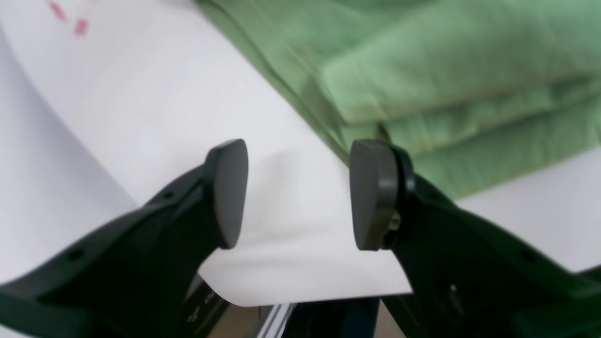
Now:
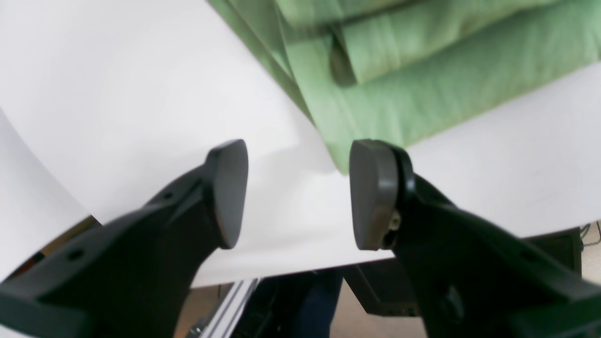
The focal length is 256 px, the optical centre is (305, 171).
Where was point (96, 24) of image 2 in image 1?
[190, 106]
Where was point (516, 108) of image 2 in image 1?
[531, 179]
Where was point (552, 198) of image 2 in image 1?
[572, 249]
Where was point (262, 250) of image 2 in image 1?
[312, 279]
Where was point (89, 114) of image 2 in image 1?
[175, 166]
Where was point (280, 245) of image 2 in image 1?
[329, 276]
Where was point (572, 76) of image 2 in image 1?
[575, 158]
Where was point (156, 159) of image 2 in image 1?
hidden
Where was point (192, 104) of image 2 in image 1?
[261, 164]
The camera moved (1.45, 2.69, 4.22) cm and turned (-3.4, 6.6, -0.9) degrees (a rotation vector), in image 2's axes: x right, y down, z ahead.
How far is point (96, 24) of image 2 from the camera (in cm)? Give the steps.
Match in image 1: (190, 106)
Lens distortion: small
Without the rotation = (190, 106) rotated by (3.4, -6.6, 0.9) degrees = (151, 83)
Disparity in y = 83 - 24 = 59 px
Pixels from centre = 83 - 171 = -88 px
Depth = (focal length * move down - pixels from centre * move ahead) / disparity = (256 * 2.69 - (-88) * 4.22) / 59 = (688.64 - (-371.36)) / 59 = 1060 / 59 = 18.0 cm
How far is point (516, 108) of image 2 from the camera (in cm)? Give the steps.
Match in image 1: (531, 179)
Lens distortion: small
Without the rotation = (531, 179) rotated by (3.4, -6.6, 0.9) degrees = (483, 167)
Disparity in y = 167 - 108 = 59 px
Pixels from centre = 167 - 171 = -4 px
Depth = (focal length * move down - pixels from centre * move ahead) / disparity = (256 * 2.69 - (-4) * 4.22) / 59 = (688.64 - (-16.88)) / 59 = 705.52 / 59 = 12.0 cm
